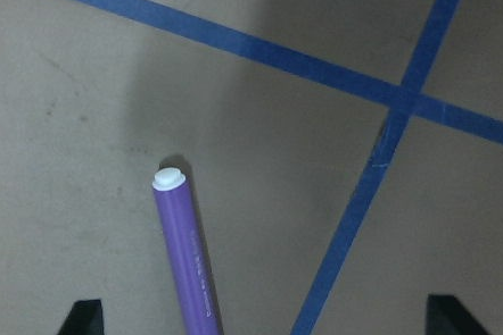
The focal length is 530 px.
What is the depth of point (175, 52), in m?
0.225
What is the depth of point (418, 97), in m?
0.232
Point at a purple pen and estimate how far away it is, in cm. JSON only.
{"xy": [170, 185], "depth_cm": 23.1}
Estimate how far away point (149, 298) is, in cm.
25.9
